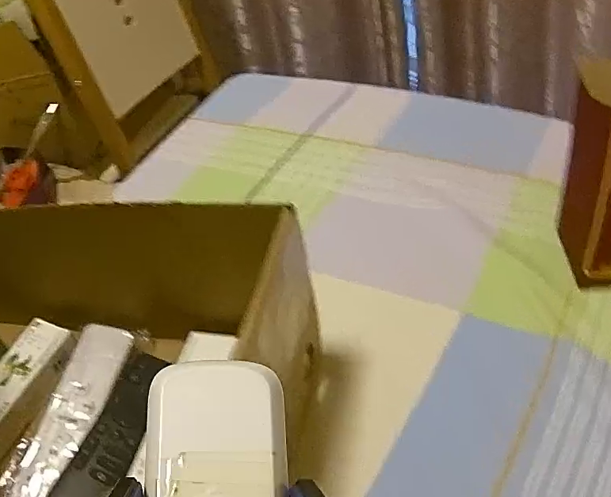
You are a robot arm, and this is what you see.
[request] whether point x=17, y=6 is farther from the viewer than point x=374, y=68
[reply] Nope.
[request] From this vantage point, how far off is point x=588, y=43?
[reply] 1270 millimetres.
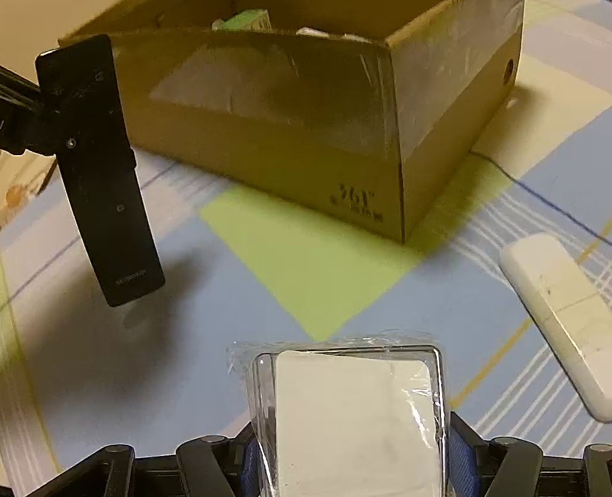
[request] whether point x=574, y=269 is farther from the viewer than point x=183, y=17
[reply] Nope.
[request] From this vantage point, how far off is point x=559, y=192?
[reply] 256 millimetres.
